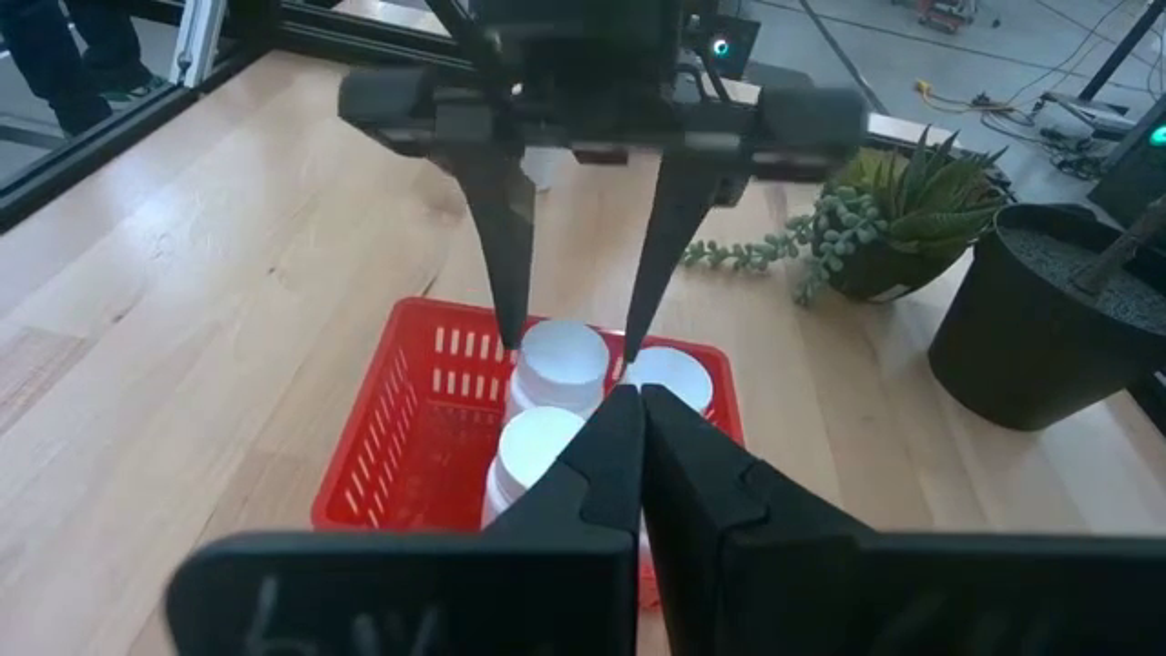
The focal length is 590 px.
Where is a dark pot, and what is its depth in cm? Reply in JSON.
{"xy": [1030, 356], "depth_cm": 32.4}
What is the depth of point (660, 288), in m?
0.219
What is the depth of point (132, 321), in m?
0.298
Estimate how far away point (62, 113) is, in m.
1.692
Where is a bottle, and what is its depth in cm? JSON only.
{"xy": [565, 356], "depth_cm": 24.2}
